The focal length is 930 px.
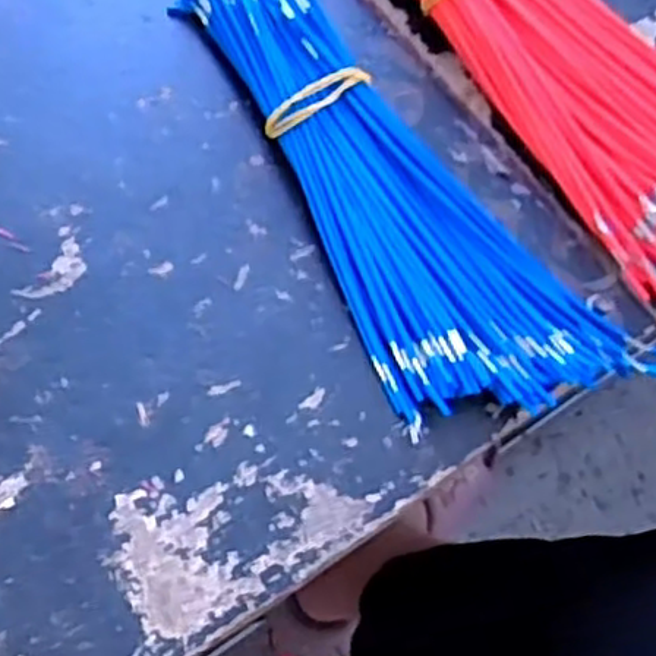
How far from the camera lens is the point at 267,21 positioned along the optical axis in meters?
0.434

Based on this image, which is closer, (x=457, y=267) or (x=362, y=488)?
(x=362, y=488)

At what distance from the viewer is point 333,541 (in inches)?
14.04

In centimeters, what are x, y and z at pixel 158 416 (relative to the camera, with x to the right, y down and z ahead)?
(-6.8, 3.6, 36.7)

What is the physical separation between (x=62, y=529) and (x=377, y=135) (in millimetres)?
217

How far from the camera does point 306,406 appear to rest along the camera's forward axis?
1.244ft

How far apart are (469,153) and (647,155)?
0.073 meters

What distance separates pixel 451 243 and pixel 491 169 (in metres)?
0.048

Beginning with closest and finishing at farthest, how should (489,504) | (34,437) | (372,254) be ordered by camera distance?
(34,437) < (372,254) < (489,504)

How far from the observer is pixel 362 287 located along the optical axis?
1.304 feet

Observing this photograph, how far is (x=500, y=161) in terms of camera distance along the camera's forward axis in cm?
44.5

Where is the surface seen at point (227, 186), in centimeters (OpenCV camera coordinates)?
(-4.6, -6.1, 41.9)

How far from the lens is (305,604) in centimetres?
70.5

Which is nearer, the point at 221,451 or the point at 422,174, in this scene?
the point at 221,451

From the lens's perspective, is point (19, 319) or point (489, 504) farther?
point (489, 504)

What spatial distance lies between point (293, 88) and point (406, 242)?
0.278ft

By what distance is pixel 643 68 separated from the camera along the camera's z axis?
0.450 metres

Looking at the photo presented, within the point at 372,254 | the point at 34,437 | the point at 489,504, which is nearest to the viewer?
the point at 34,437

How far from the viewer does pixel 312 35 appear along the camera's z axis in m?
0.434

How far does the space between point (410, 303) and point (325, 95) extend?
100mm

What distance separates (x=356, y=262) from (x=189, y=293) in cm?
7.1

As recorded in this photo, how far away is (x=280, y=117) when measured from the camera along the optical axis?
1.367 ft

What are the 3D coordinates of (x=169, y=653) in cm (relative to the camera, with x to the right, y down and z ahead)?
(-5.8, 11.9, 32.6)
